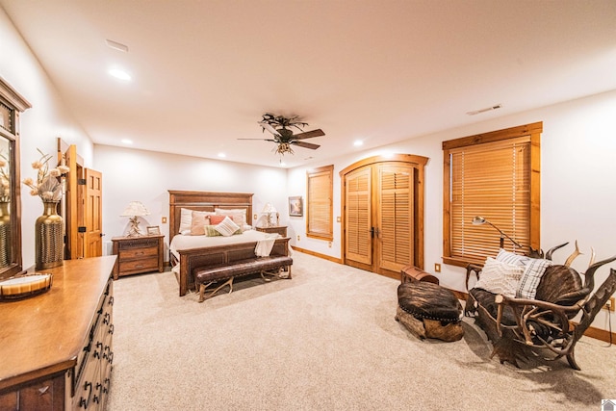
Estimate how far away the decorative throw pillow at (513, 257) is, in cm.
259.4
